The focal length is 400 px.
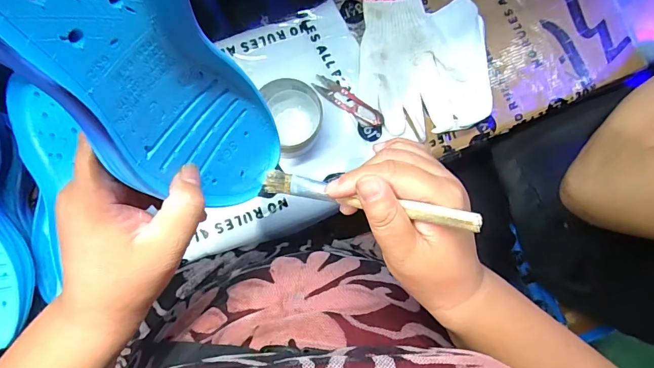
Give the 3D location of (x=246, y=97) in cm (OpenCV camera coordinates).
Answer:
(-5.3, -5.7, 26.5)

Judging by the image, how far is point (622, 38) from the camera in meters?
0.576

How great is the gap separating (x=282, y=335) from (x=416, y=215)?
13.4 centimetres

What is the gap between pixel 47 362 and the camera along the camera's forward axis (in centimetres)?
23.0

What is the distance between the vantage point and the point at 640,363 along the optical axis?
3.896 feet

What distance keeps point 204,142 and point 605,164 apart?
40.8 centimetres

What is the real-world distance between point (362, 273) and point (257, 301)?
92 millimetres

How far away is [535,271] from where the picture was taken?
0.742 m

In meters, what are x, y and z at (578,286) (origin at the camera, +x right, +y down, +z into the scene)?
(0.405, 0.165, 0.646)

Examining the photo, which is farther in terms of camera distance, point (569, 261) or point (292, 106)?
point (569, 261)

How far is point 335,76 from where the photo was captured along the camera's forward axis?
1.709 feet

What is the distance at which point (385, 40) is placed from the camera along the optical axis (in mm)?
525

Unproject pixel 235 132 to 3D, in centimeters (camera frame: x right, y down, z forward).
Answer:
(-6.3, -3.5, 27.5)

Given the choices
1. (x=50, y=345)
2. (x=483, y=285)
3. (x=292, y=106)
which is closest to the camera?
(x=50, y=345)

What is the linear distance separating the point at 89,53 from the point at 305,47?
38.5 centimetres

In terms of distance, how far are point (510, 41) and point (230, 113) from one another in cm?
45.5

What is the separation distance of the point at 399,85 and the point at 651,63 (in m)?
0.387

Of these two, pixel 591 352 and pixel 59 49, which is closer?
pixel 59 49

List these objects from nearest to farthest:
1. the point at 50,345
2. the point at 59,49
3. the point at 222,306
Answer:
1. the point at 59,49
2. the point at 50,345
3. the point at 222,306

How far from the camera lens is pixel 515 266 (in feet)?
2.521

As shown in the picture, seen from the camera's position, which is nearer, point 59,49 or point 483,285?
point 59,49

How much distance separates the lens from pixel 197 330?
315mm

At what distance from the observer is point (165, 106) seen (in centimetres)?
21.9
